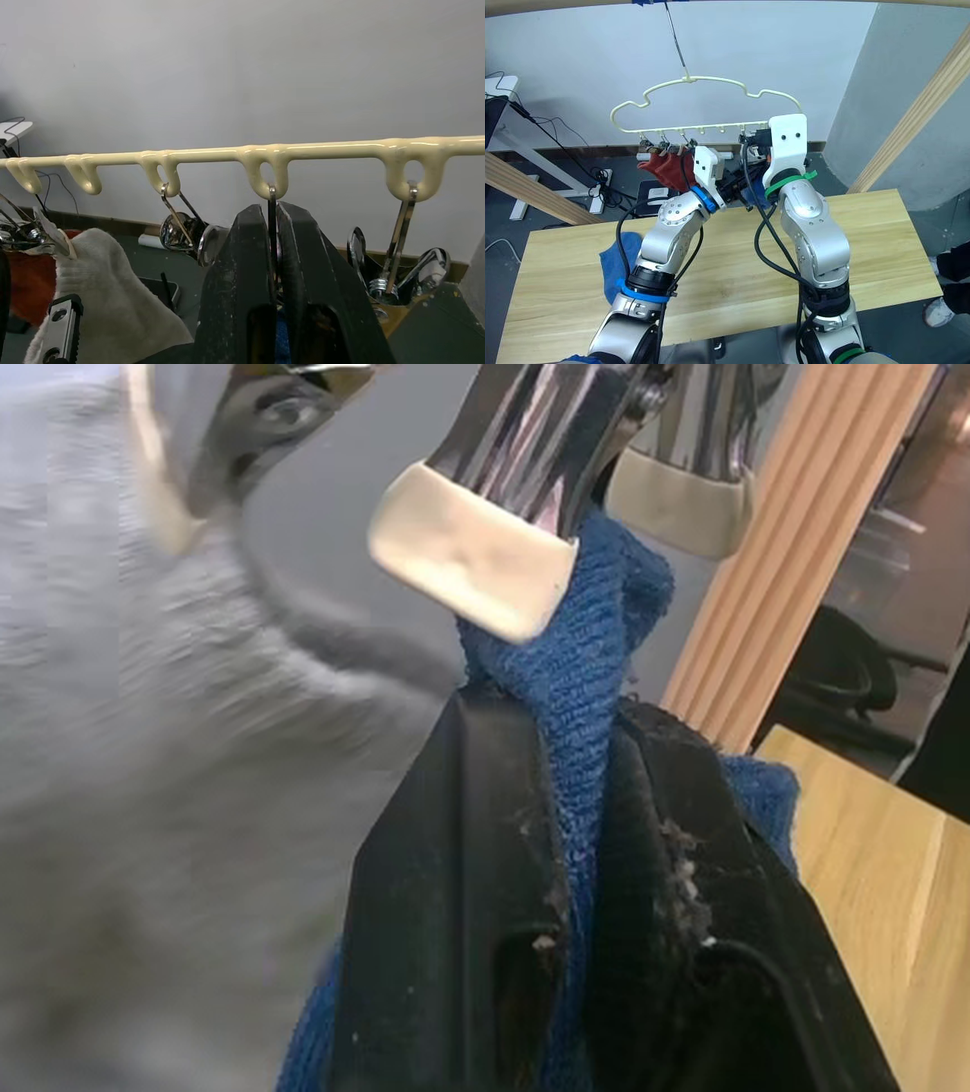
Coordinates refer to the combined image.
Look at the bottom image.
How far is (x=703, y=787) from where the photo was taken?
0.077 meters

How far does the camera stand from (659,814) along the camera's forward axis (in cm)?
7.3

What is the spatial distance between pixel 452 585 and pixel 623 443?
2.1 cm

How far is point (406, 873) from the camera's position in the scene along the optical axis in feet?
0.217

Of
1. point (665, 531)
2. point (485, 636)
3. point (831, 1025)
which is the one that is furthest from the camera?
point (665, 531)

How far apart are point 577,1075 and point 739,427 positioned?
0.093 meters

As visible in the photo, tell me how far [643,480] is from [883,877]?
1.046 ft

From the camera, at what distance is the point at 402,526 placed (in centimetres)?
8.5

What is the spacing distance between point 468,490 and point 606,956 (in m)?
0.043

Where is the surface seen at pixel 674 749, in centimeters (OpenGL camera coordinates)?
(1.7, -0.2, -8.1)

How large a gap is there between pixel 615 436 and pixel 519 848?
0.130ft

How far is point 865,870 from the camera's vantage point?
393mm

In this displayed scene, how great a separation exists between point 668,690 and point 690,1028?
352 millimetres

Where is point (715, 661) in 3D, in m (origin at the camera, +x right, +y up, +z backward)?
(0.102, 0.030, -0.395)

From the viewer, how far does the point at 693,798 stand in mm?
75

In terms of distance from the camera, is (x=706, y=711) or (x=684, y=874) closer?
(x=684, y=874)

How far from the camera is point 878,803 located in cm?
43.1

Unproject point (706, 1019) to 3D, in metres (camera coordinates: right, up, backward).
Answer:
(0.016, -0.020, -0.064)

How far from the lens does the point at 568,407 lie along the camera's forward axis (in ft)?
0.254

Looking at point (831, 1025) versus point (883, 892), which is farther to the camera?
point (883, 892)

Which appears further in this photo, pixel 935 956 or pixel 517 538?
pixel 935 956

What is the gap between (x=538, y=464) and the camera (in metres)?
0.080

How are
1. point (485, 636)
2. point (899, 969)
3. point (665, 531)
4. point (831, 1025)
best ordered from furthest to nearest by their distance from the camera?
point (899, 969) → point (665, 531) → point (485, 636) → point (831, 1025)
